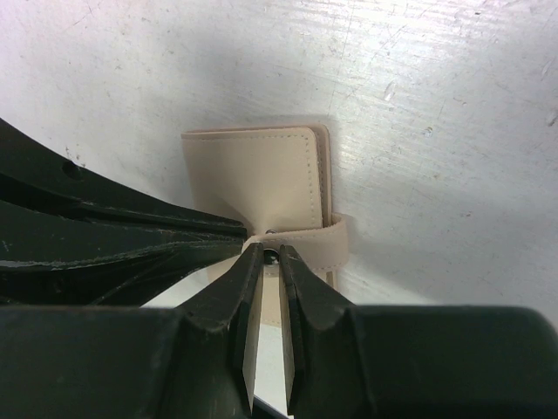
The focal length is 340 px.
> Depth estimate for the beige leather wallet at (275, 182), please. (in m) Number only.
0.154
